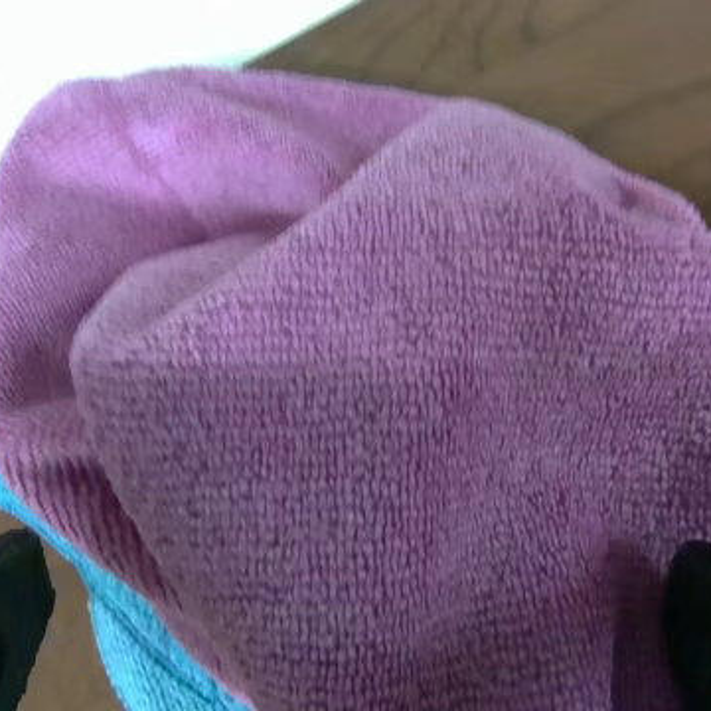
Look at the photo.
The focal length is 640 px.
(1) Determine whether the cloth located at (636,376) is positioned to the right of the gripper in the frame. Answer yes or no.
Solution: yes
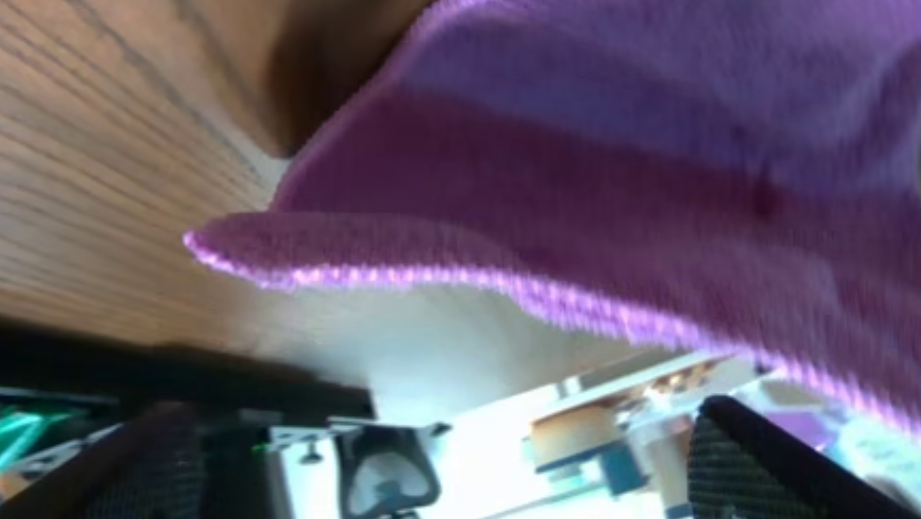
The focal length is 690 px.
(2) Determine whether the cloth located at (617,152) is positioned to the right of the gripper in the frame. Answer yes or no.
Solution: yes
